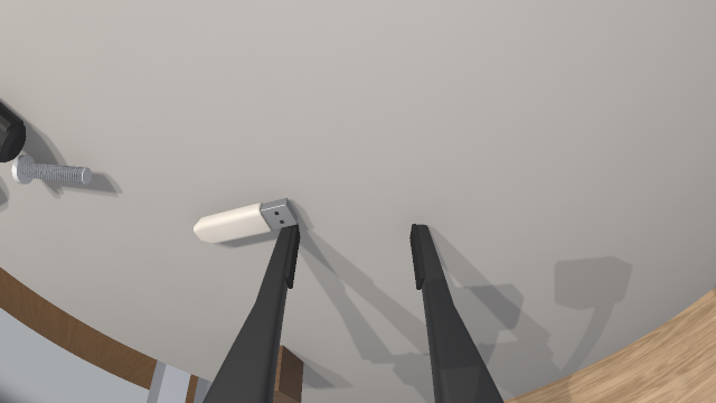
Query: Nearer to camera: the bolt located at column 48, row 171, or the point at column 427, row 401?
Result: The bolt located at column 48, row 171 is nearer the lens.
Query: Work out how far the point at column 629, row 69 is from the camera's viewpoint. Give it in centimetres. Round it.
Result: That's 10 cm.
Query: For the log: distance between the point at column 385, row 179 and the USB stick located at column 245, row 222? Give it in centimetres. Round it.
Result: Roughly 6 cm.
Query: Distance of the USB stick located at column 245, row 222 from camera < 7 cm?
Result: nope
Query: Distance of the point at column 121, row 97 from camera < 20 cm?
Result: yep
